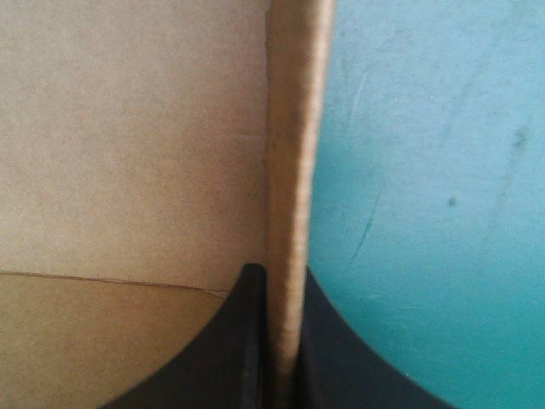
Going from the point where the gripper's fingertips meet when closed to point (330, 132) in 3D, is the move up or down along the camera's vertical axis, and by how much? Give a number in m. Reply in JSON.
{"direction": "up", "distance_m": 0.055}

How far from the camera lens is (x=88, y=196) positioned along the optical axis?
0.605 feet

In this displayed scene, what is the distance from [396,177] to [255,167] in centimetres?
6.3

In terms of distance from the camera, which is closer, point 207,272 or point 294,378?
point 294,378

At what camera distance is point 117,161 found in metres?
0.181

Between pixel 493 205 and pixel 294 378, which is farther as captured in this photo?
pixel 493 205

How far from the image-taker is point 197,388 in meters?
0.063

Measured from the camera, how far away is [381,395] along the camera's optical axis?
2.46 inches

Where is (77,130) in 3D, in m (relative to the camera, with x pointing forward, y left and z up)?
(0.177, 0.081, 0.023)

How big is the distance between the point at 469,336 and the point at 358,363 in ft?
0.527

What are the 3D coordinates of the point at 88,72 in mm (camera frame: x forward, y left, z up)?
(172, 74, 45)

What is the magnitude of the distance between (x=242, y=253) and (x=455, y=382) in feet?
0.423

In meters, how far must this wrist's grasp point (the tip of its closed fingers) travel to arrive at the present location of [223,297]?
0.067

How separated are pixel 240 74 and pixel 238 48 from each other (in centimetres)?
1.0

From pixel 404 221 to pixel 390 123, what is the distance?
4.5cm

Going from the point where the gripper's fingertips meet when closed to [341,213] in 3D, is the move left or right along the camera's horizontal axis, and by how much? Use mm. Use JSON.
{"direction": "right", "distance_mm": 30}

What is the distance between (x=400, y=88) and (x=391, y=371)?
131mm

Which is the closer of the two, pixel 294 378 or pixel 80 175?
pixel 294 378

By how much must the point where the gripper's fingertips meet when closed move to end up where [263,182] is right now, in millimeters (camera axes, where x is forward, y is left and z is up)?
(51, 5, 33)

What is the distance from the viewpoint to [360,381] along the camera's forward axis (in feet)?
0.219

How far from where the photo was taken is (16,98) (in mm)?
174

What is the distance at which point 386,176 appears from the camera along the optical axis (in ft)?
0.608

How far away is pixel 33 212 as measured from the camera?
18.6 centimetres

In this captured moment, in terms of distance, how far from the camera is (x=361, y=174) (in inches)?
7.30

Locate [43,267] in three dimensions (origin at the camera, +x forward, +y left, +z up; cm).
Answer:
(19.2, 10.3, -3.7)
